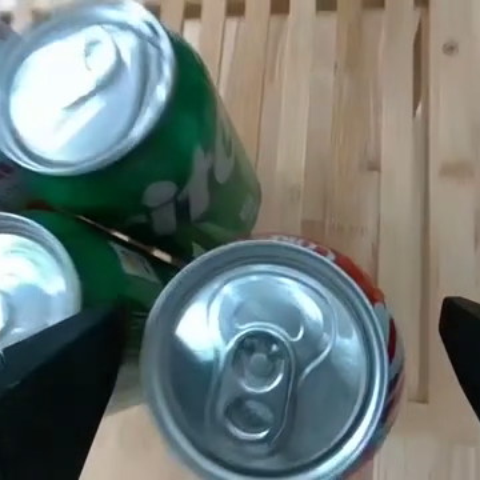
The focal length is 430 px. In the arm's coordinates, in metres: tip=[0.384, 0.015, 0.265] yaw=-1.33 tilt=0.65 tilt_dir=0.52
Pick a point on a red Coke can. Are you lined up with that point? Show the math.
Red Coke can: pixel (266, 360)
Where the gripper would land if it went straight down: (288, 319)
Error right in the image: about -0.003 m
Error up in the image: about -0.011 m
Image right, in the arm's axes = (cos(yaw), sin(yaw)) = (cos(-1.33), sin(-1.33)) = (0.238, -0.971)
Image up, in the arm's axes = (-sin(yaw), cos(yaw)) = (0.971, 0.238)
Move = error right * image right + error up * image up = -0.003 * (0.238, -0.971) + (-0.011) * (0.971, 0.238) = (-0.011, 0.000) m
Target = tip + move = (0.384, 0.015) + (-0.011, 0.000) = (0.373, 0.015) m
Distance to move = sqrt((-0.011)^2 + 0.000^2) = 0.011 m
Lined up (within 0.02 m)? 0.011 < 0.02, so yes
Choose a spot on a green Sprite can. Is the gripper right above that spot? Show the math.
Green Sprite can: pixel (132, 114)
Where the gripper would land if it went straight down: (288, 319)
Error right in the image: about -0.035 m
Error up in the image: about 0.050 m
Image right, in the arm's axes = (cos(yaw), sin(yaw)) = (cos(-1.33), sin(-1.33)) = (0.238, -0.971)
Image up, in the arm's axes = (-sin(yaw), cos(yaw)) = (0.971, 0.238)
Move = error right * image right + error up * image up = -0.035 * (0.238, -0.971) + 0.050 * (0.971, 0.238) = (0.040, 0.046) m
Target = tip + move = (0.384, 0.015) + (0.040, 0.046) = (0.424, 0.061) m
Distance to move = sqrt(0.040^2 + 0.046^2) = 0.061 m
Lined up (within 0.02 m)? 0.061 >= 0.02, so no
